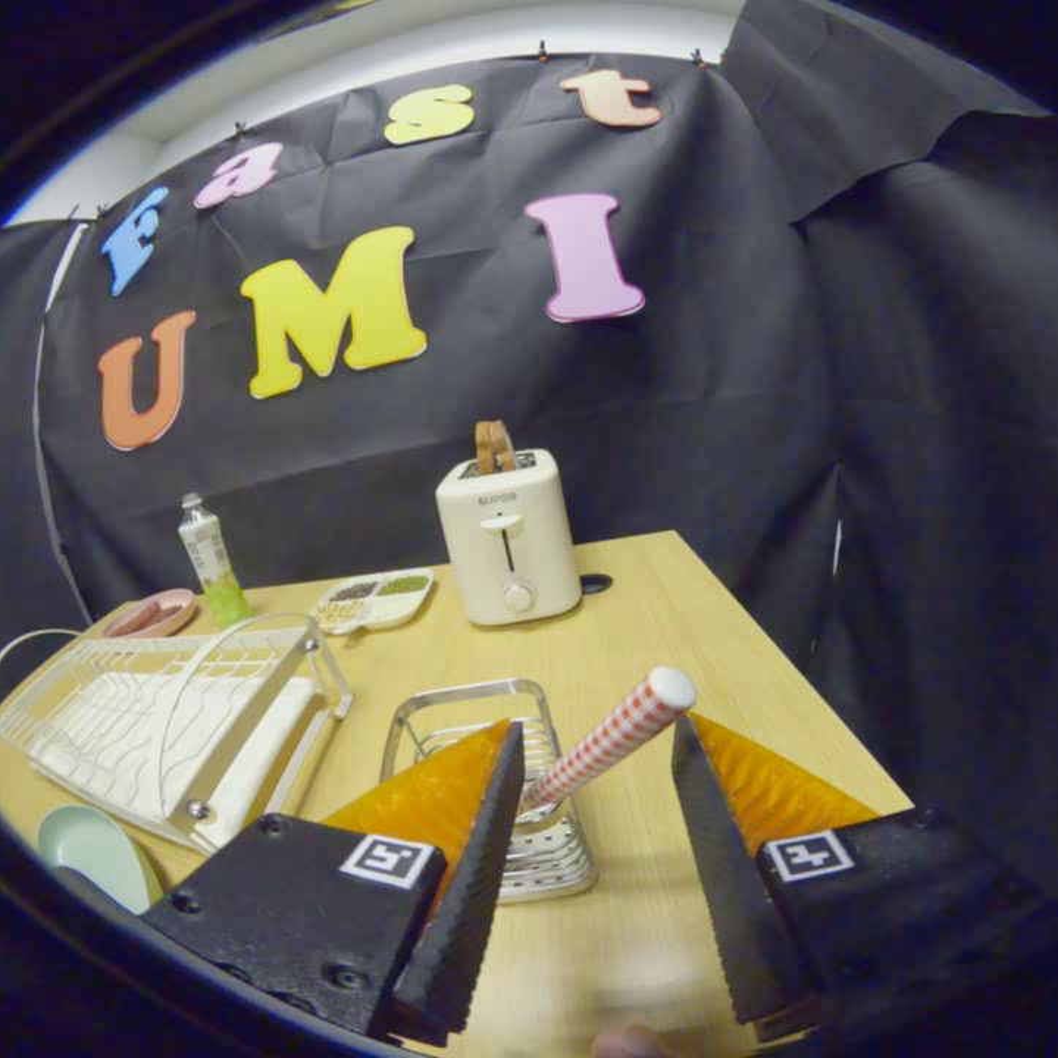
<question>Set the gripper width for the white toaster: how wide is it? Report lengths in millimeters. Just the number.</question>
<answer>115</answer>
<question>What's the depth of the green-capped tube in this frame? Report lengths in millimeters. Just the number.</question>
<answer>452</answer>
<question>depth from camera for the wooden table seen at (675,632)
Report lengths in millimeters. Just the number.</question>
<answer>395</answer>
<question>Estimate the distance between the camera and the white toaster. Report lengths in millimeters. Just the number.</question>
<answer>425</answer>
